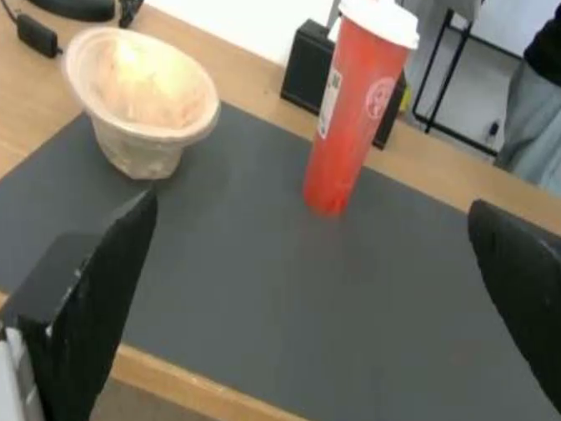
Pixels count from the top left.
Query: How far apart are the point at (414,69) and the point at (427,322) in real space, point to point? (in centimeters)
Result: 280.4 centimeters
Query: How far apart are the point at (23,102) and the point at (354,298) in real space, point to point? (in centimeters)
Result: 37.6 centimeters
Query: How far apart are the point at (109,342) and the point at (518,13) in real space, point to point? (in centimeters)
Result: 337.9 centimeters
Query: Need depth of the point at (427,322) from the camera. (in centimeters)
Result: 40.2 centimeters
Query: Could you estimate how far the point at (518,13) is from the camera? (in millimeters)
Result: 2824 millimeters
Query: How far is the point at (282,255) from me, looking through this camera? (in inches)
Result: 15.6 inches
